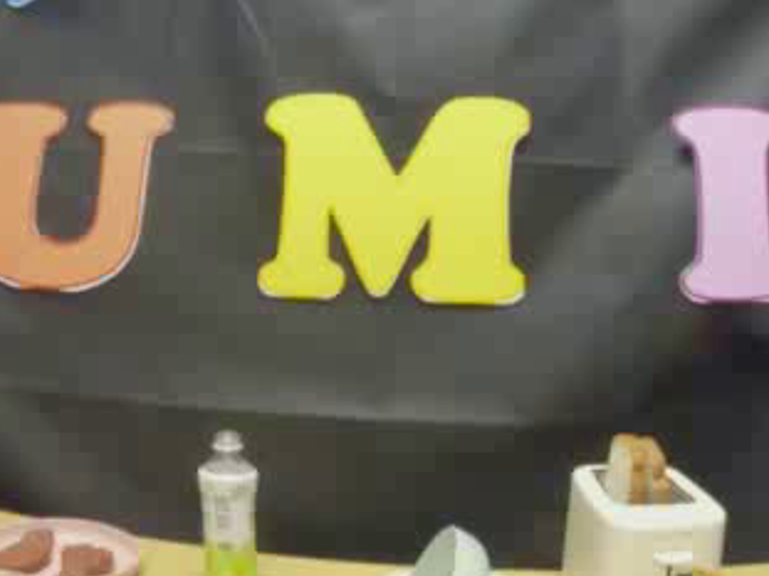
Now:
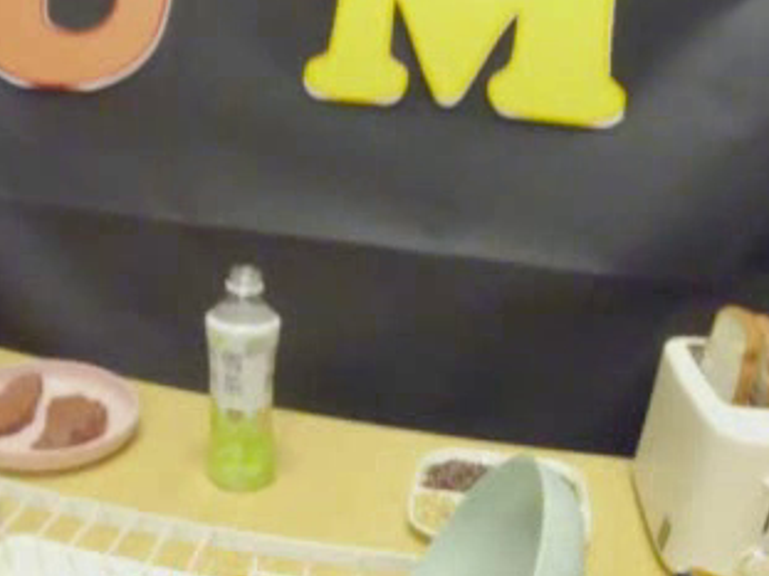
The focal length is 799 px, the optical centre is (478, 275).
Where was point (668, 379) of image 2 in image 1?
[577, 498]
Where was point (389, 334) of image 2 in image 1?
[344, 492]
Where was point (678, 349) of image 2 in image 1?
[584, 474]
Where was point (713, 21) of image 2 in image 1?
[592, 203]
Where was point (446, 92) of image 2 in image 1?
[376, 285]
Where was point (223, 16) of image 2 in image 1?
[187, 228]
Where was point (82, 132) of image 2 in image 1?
[72, 329]
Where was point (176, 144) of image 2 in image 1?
[155, 335]
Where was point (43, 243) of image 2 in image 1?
[43, 420]
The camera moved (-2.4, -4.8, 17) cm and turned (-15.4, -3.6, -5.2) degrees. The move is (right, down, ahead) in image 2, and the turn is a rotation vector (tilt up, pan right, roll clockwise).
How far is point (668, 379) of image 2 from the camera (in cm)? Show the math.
Match in image 1: (577, 498)
Lens distortion: too large to triangulate
Depth by eye: about 69.0 cm
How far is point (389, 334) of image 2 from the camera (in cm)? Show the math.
Match in image 1: (344, 492)
Lens distortion: too large to triangulate
Depth by eye: about 86.9 cm
